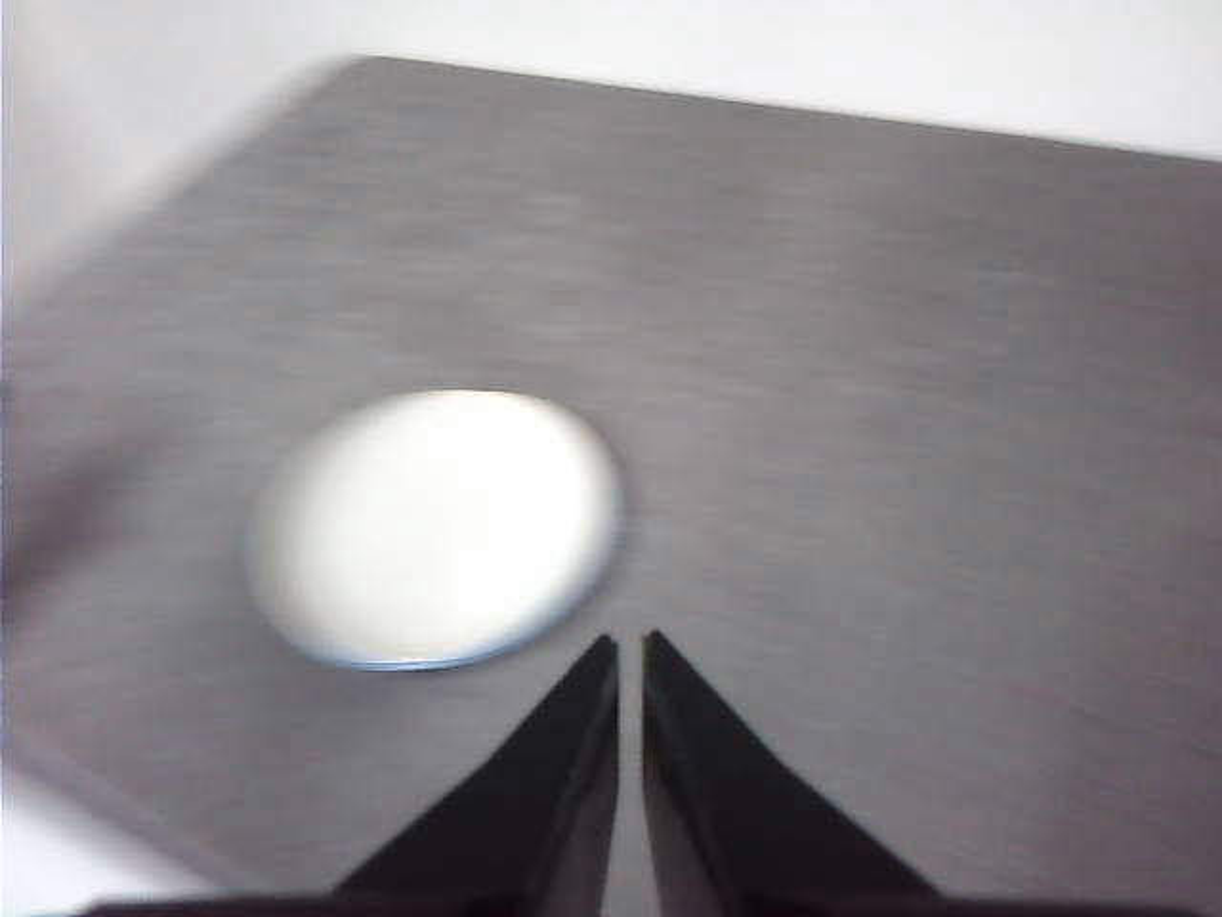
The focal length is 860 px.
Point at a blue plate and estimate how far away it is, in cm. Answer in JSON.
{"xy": [411, 661], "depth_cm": 50.4}
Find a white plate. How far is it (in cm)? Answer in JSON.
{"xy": [436, 526], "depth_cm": 56.4}
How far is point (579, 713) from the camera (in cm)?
9.6
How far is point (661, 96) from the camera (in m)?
0.89
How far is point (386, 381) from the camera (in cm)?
66.8
